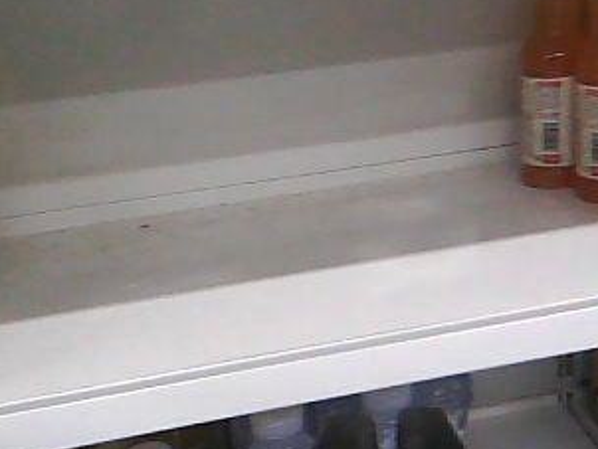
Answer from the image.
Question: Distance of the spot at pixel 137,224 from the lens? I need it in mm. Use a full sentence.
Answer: The distance between the lens and the spot at pixel 137,224 is 917 millimetres.

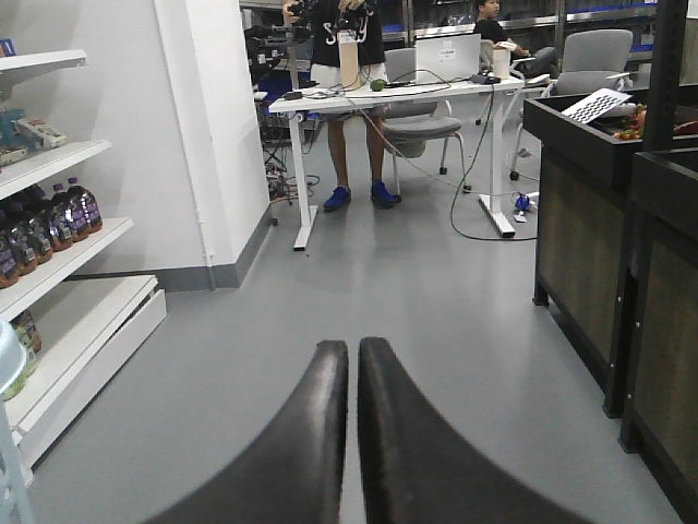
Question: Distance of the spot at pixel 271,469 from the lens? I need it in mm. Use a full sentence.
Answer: The distance between the lens and the spot at pixel 271,469 is 70 millimetres.

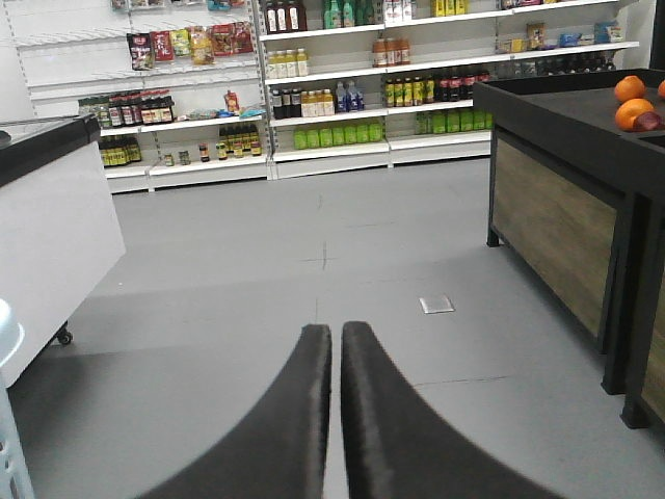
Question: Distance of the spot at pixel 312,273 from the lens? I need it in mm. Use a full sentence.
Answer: The distance between the lens and the spot at pixel 312,273 is 2384 millimetres.

